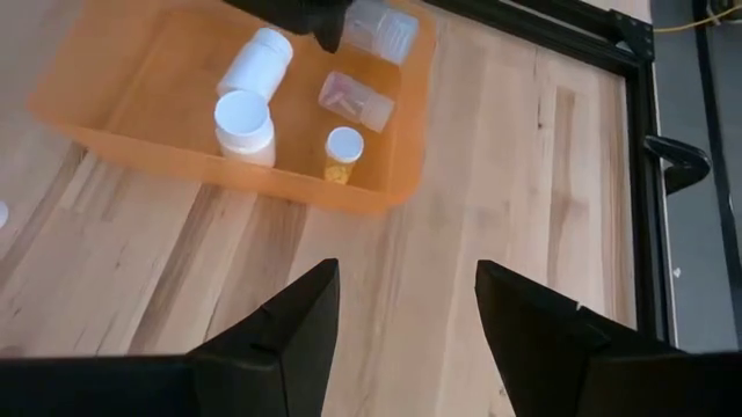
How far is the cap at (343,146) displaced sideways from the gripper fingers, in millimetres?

From here, 34 millimetres to the left.

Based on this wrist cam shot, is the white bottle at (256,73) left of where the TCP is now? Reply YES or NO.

YES

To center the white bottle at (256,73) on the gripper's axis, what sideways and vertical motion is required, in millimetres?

You'd move 105 millimetres to the left and 53 millimetres up.

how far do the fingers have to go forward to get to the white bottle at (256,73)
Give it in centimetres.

Looks like 21.7 centimetres.

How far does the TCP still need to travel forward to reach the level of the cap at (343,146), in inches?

That'd be 6.8 inches.

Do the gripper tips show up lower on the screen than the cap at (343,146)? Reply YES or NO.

YES.

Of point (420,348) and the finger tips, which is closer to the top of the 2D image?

The finger tips are nearer the top of the 2D image than point (420,348).

